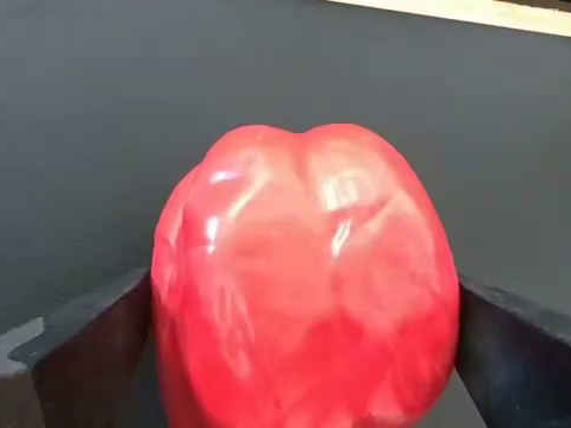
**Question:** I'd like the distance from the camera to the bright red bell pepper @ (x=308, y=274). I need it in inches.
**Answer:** 3 inches

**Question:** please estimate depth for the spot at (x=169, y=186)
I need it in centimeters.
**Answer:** 14 centimeters

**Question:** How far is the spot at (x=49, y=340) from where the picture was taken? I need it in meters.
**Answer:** 0.06 meters

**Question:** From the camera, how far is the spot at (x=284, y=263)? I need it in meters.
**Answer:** 0.08 meters

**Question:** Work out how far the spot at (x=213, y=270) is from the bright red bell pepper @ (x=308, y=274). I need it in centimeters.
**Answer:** 2 centimeters

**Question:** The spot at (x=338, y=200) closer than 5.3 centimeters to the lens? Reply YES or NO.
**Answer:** NO

